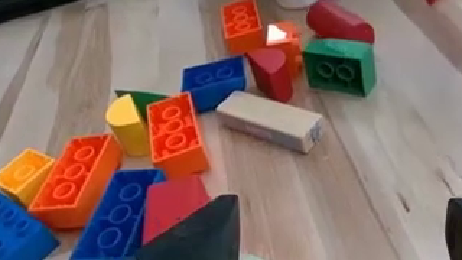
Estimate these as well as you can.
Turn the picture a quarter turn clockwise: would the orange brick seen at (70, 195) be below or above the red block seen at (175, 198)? Above
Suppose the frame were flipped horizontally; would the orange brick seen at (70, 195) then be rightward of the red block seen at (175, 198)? Yes
